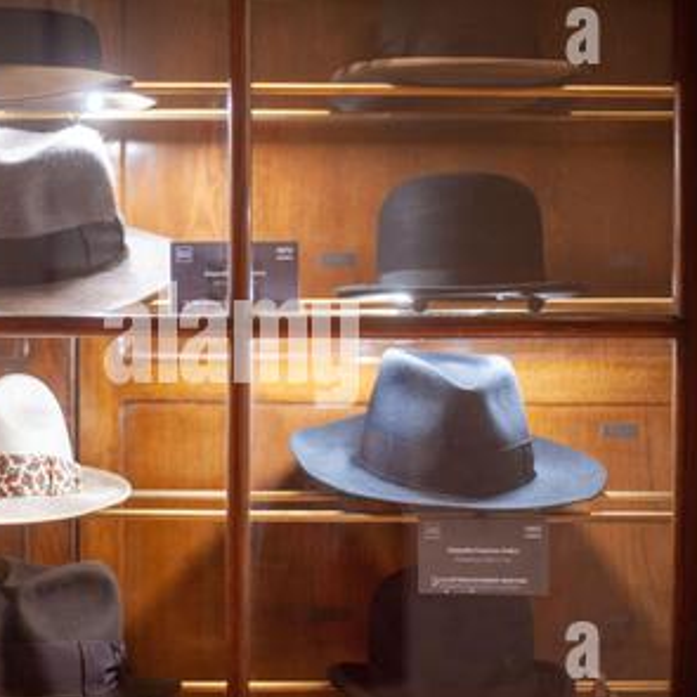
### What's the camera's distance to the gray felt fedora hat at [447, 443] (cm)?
163.6 centimetres

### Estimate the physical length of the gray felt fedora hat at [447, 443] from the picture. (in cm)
34.4 centimetres

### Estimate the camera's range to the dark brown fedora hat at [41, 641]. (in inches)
62.7 inches

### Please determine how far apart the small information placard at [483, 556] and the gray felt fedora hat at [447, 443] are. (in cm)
15.0 centimetres

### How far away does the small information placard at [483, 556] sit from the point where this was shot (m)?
1.539 metres

